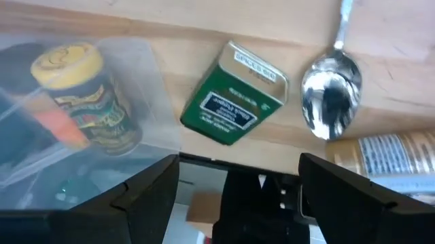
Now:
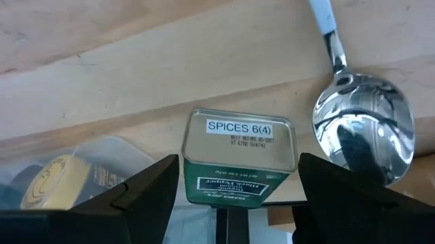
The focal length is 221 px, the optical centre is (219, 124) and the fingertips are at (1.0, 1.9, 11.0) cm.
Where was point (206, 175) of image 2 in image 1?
[220, 91]
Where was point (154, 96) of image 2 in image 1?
[206, 17]
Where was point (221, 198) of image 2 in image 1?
[210, 125]
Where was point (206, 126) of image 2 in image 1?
[234, 55]
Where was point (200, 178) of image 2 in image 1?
[211, 94]
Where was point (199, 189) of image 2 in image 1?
[201, 108]
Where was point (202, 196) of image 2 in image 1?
[197, 118]
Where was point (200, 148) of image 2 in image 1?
[228, 66]
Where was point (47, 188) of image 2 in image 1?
[70, 60]
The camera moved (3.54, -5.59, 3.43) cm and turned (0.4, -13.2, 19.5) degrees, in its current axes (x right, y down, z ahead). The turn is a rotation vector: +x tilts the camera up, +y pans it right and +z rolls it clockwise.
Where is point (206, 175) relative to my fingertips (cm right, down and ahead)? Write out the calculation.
Same point in image 1: (220, 91)
Lens distortion: small
Without the rotation = (220, 91) rotated by (-0.4, 13.2, -19.5) degrees = (260, 85)
Parallax in y = 85 - 175 = -90 px
Pixels from centre = 85 - 124 = -39 px
Depth = (focal length · move down - pixels from centre · move ahead) / parallax = (221 · (-5.59) - (-39) · 3.43) / (-90) = (-1235.39 - (-133.77)) / (-90) = -1101.62 / (-90) = 12.2 cm
Right of the camera = (x - centre x) · depth / focal length = (206 - 219) · 12.2 / 221 = -0.7 cm
Down from the camera = (y - centre y) · depth / focal length = (175 - 124) · 12.2 / 221 = 2.8 cm
Offset = (right, down, depth) - fingertips = (-0.7, 2.8, 12.2) - (1.0, 1.9, 11.0) = (-1.7, 0.9, 1.2) cm
Between the fingers? maybe
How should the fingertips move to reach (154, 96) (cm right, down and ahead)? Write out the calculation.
Same point in image 1: (206, 17)
Lens distortion: small
Without the rotation = (206, 17) rotated by (-0.4, 13.2, -19.5) degrees = (221, 21)
Parallax in y = 21 - 96 = -75 px
Pixels from centre = 21 - 124 = -103 px
Depth = (focal length · move down - pixels from centre · move ahead) / parallax = (221 · (-5.59) - (-103) · 3.43) / (-75) = (-1235.39 - (-353.29)) / (-75) = -882.1 / (-75) = 11.8 cm
Right of the camera = (x - centre x) · depth / focal length = (154 - 219) · 11.8 / 221 = -3.5 cm
Down from the camera = (y - centre y) · depth / focal length = (96 - 124) · 11.8 / 221 = -1.5 cm
Offset = (right, down, depth) - fingertips = (-3.5, -1.5, 11.8) - (1.0, 1.9, 11.0) = (-4.5, -3.4, 0.8) cm
Between the fingers? no
